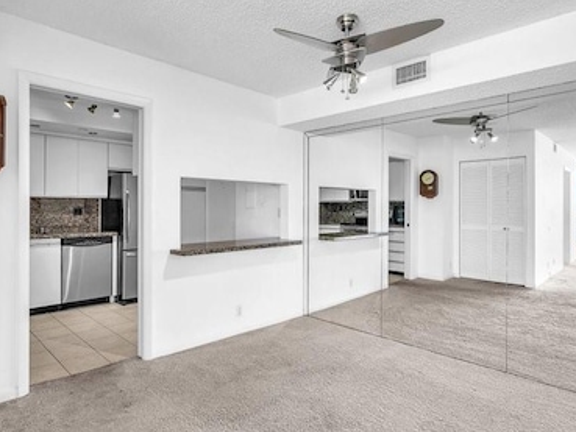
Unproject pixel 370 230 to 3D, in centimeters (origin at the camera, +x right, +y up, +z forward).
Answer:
(93, -17, 477)

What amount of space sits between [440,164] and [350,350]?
78.5 inches

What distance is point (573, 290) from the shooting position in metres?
3.34

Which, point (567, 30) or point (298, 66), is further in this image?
point (298, 66)

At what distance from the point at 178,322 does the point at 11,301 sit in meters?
1.43

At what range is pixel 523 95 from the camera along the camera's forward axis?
11.3 feet

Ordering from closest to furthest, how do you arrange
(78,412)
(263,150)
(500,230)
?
(78,412) → (500,230) → (263,150)

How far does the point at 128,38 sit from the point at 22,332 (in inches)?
91.4

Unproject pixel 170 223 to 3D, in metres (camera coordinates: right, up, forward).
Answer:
(-1.10, -0.07, 3.51)

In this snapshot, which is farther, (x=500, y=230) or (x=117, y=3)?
(x=500, y=230)

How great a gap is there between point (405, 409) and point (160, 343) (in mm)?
2038

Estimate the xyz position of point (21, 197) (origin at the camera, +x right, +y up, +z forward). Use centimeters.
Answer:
(-185, 13, 250)

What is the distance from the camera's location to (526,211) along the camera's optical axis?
3504 millimetres

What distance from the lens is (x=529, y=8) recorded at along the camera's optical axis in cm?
274

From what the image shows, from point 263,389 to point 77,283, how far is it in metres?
3.25

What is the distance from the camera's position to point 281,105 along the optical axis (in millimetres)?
4614

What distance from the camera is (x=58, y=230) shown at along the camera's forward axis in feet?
17.1

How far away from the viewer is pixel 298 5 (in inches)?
102

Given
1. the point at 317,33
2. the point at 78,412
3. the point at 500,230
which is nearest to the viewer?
the point at 78,412

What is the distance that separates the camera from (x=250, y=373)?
3167mm

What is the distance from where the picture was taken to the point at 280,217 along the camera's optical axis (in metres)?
4.79

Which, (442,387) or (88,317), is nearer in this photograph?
(442,387)

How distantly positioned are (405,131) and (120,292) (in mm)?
4182
